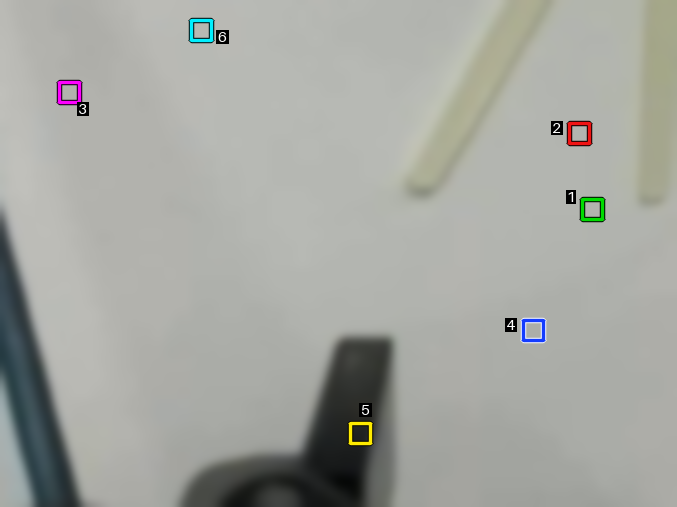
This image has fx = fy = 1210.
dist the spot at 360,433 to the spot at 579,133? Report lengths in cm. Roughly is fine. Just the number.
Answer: 26
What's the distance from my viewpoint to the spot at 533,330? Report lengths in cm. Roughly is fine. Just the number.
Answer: 38
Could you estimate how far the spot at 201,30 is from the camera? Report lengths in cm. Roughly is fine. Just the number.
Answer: 35
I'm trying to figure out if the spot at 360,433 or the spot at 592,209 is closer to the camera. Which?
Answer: spot at 360,433
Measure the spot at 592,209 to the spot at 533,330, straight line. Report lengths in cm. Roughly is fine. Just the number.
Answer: 4
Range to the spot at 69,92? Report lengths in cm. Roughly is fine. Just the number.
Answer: 34
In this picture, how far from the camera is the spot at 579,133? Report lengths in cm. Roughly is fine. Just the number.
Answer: 38
